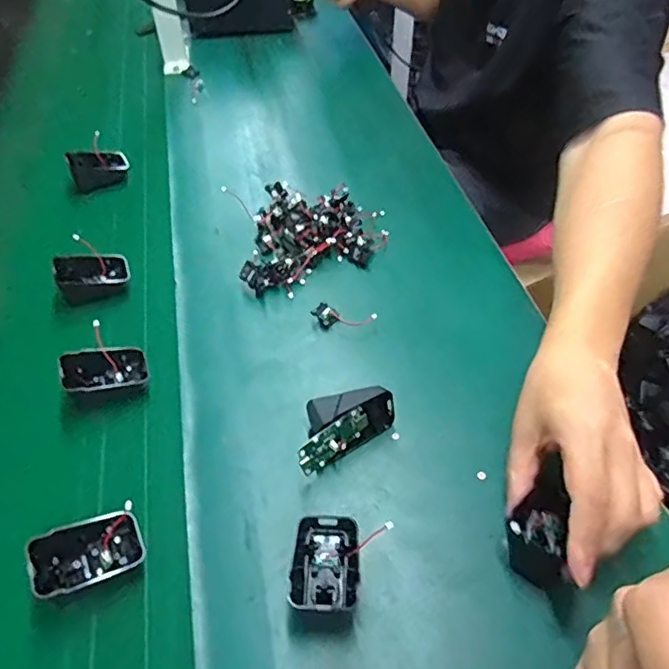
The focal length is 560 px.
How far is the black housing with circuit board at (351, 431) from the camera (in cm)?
44.8
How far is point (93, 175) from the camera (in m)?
0.69
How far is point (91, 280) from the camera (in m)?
0.55
